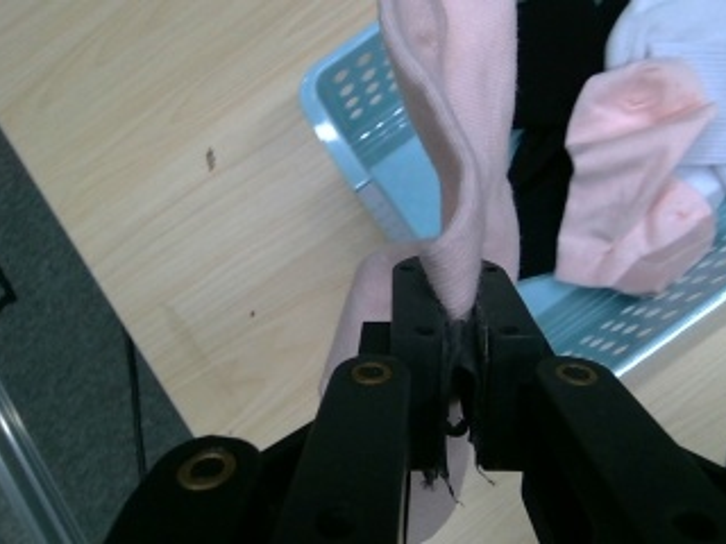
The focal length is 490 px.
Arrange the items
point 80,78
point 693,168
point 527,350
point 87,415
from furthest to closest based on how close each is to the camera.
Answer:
point 87,415 → point 80,78 → point 693,168 → point 527,350

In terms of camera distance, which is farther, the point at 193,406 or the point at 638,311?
the point at 193,406

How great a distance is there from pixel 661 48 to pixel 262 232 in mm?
269

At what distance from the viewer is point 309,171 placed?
33.3 centimetres

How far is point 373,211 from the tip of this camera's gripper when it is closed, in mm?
134

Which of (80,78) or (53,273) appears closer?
(80,78)

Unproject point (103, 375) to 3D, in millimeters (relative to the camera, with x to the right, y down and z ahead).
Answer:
(-508, 203, 1007)

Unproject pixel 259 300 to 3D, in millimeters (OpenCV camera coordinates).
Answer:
(-67, 19, 331)

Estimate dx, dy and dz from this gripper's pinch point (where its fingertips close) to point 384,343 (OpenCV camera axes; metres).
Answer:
(-0.015, 0.006, -0.021)

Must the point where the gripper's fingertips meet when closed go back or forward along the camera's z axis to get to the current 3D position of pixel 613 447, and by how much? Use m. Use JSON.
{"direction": "back", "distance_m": 0.057}

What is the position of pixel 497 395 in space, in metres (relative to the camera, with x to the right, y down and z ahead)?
(0.022, 0.020, 0.080)

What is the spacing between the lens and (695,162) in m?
0.28

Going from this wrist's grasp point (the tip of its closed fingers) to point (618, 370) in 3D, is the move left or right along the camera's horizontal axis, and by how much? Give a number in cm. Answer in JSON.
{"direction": "right", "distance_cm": 9.9}

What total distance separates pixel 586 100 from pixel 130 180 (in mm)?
299

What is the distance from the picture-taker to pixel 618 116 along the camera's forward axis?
27.9cm

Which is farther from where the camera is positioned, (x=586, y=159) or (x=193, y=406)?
(x=193, y=406)

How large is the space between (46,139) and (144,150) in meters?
0.07

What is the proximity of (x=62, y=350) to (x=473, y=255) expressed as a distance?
112.3cm

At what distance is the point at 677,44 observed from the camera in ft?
0.89

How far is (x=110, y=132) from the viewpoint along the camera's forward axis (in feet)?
1.16

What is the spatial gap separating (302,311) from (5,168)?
40.80 inches

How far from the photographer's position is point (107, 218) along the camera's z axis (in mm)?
350

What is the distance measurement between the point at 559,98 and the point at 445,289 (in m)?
0.24

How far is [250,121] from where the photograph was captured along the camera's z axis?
1.119 feet

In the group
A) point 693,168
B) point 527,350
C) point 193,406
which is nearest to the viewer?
point 527,350

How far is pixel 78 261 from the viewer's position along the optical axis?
102.5 cm

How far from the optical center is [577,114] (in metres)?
0.28
